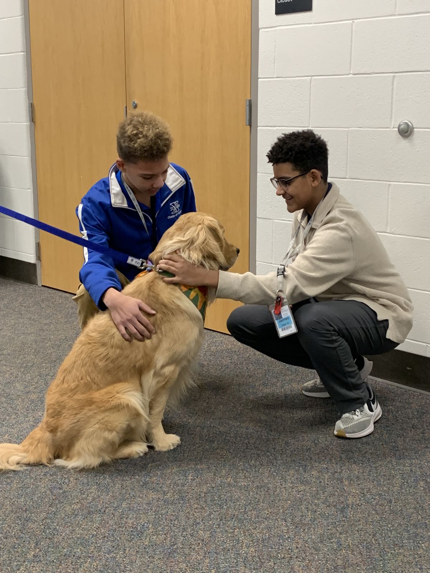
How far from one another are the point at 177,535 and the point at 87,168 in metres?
3.05

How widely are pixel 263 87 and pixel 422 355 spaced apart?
161 centimetres

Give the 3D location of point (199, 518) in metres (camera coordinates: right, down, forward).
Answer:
(-0.05, 0.72, 1.78)

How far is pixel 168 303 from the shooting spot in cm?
211

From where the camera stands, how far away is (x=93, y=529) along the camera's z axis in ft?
5.67

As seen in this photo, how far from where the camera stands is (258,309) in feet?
8.49

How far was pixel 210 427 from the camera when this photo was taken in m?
2.38

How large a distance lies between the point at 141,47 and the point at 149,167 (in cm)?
180

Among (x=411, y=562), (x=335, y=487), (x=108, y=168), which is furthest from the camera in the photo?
(x=108, y=168)

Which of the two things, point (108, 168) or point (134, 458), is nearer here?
point (134, 458)

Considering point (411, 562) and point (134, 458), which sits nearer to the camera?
point (411, 562)

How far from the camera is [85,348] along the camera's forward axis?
6.76 feet

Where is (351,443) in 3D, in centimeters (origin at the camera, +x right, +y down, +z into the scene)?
(53, 61, 221)

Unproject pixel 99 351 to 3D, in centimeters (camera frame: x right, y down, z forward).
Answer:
(-41, 23, 204)

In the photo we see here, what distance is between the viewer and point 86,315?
261cm

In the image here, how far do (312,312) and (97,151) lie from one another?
2439 millimetres

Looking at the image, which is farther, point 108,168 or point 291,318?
point 108,168

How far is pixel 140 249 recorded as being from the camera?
2.58 m

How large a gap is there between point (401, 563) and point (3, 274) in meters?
4.26

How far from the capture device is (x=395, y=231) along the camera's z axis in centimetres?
269

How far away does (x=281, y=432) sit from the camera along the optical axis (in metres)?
2.32

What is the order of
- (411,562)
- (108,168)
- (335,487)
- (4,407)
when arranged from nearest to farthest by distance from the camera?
(411,562)
(335,487)
(4,407)
(108,168)

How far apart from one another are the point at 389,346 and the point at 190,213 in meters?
0.97
